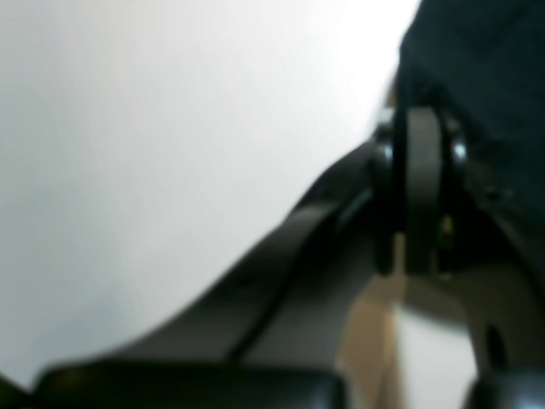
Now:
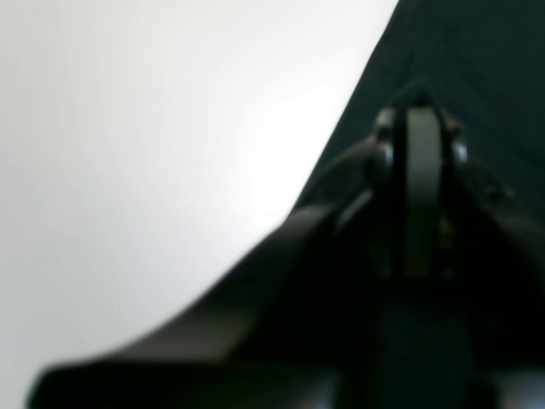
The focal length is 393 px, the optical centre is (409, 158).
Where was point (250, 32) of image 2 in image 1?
out of view
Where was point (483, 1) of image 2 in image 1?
out of view
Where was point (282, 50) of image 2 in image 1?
out of view
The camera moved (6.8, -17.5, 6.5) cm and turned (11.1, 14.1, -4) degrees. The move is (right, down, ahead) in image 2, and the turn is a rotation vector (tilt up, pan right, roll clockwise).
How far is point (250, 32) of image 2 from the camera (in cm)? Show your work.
In image 1: out of view, so can't triangulate
Depth by eye ≈ 22.2 cm
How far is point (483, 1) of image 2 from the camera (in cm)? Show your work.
In image 1: out of view, so can't triangulate
Depth by eye ≈ 30.9 cm
